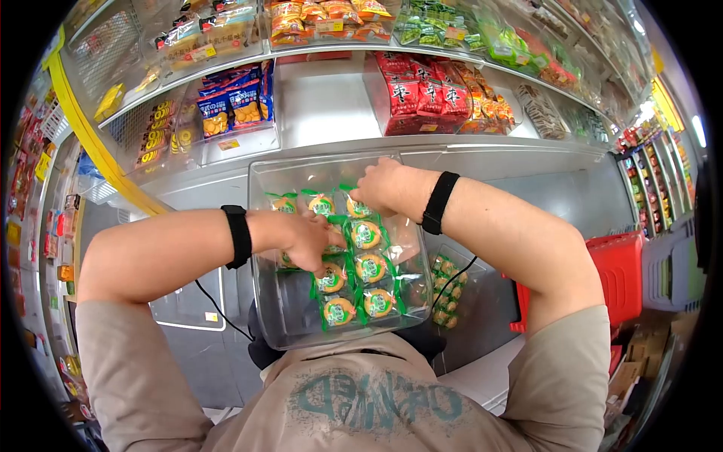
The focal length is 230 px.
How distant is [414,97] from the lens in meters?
0.496

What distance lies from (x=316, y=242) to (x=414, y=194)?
5.72 inches

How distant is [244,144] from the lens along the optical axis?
534 mm

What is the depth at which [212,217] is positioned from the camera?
0.207 meters

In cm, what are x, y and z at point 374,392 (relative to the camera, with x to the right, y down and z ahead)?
(1.9, 23.2, 23.9)

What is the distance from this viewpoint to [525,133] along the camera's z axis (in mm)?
758

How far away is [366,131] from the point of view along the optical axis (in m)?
0.608

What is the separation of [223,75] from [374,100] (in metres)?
0.454

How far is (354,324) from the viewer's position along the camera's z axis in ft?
1.319

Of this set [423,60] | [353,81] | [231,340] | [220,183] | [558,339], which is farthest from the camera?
[231,340]

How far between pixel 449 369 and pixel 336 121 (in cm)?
111.8

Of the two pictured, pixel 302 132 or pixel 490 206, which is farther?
pixel 302 132

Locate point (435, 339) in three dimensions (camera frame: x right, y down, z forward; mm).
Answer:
(173, 283, 456)

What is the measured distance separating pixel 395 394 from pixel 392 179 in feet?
0.851

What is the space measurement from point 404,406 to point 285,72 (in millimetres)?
877

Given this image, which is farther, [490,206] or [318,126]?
[318,126]

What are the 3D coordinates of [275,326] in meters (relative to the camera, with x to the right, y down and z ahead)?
(-0.147, 0.195, 0.353)

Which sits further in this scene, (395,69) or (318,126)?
(318,126)

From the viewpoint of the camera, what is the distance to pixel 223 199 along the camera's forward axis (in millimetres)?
508

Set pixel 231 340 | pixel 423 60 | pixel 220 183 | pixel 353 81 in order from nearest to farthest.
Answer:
pixel 220 183
pixel 423 60
pixel 353 81
pixel 231 340

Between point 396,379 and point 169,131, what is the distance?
0.769 metres

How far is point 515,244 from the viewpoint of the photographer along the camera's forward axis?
173 mm

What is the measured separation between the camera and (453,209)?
221mm
